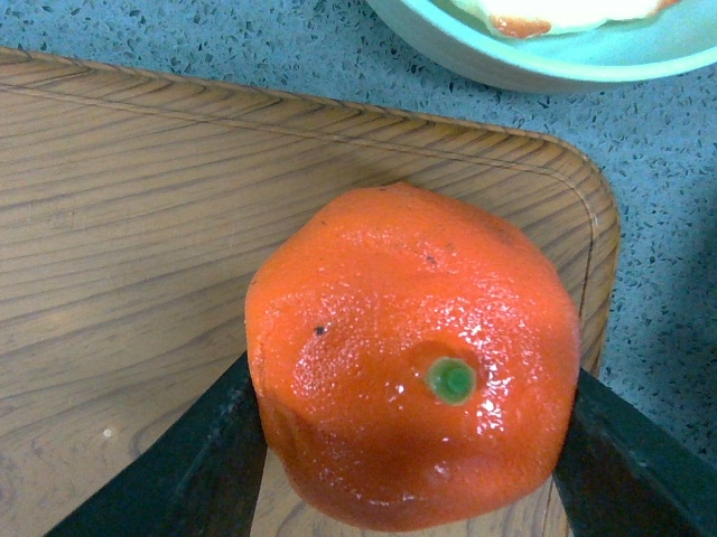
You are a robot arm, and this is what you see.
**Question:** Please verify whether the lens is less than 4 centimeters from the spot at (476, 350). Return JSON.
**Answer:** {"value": false}

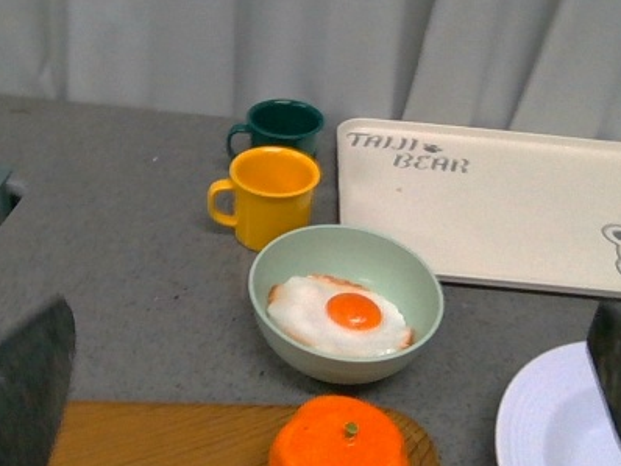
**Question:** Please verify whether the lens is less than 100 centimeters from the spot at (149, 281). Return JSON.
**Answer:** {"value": true}

